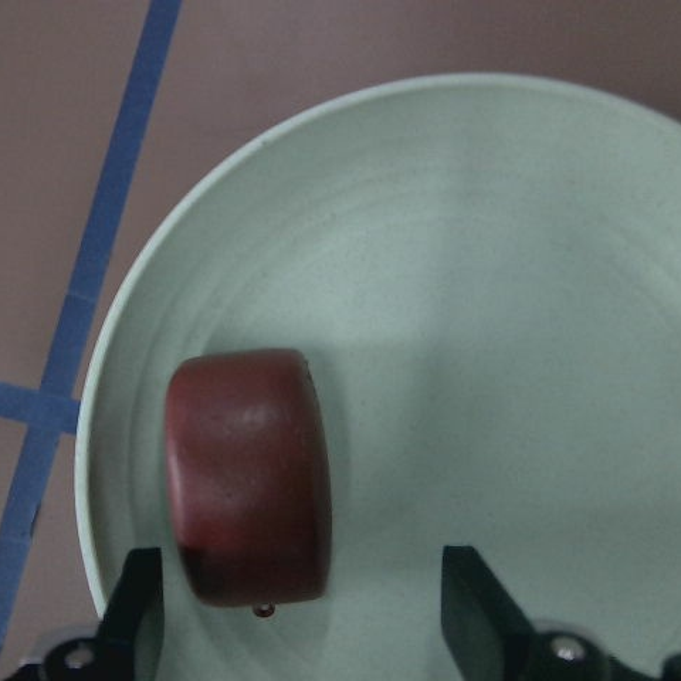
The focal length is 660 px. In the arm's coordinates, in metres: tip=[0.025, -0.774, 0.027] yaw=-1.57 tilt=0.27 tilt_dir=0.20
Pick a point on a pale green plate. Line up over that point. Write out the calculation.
Pale green plate: pixel (470, 244)
Going straight down, the gripper lands at: (300, 578)
Error right in the picture ≈ 0.050 m
Error up in the picture ≈ 0.088 m
Picture right, in the arm's axes = (cos(yaw), sin(yaw)) = (cos(-1.57), sin(-1.57)) = (0.001, -1.000)
Picture up, in the arm's axes = (-sin(yaw), cos(yaw)) = (1.000, 0.001)
Move = error right × picture right + error up × picture up = 0.050 × (0.001, -1.000) + 0.088 × (1.000, 0.001) = (0.088, -0.050) m
Target = tip + move = (0.025, -0.774) + (0.088, -0.050) = (0.113, -0.824) m
Distance to move = √(0.088² + (-0.050)²) = 0.101 m
Lined up to begin with (within 0.02 m)? 0.101 ≥ 0.02, so no
